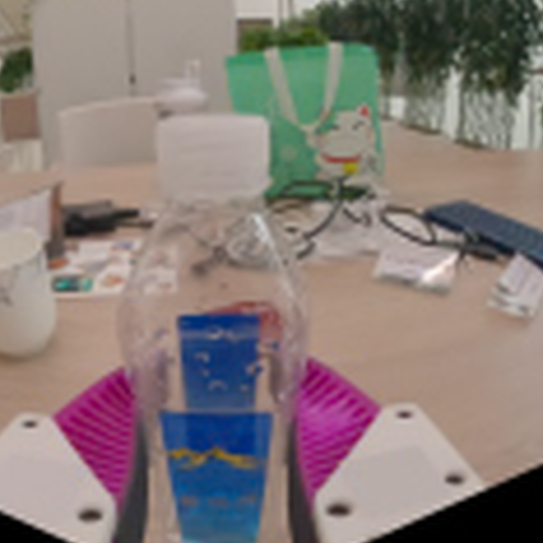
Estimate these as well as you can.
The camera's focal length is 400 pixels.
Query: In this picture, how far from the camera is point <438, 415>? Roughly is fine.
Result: ~11 in
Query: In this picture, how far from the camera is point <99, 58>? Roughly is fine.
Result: ~96 in
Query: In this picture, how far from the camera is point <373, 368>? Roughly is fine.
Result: ~13 in
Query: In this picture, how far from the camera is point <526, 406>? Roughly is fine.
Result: ~10 in
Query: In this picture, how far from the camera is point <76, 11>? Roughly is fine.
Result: ~88 in
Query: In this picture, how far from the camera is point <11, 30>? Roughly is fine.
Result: ~198 in
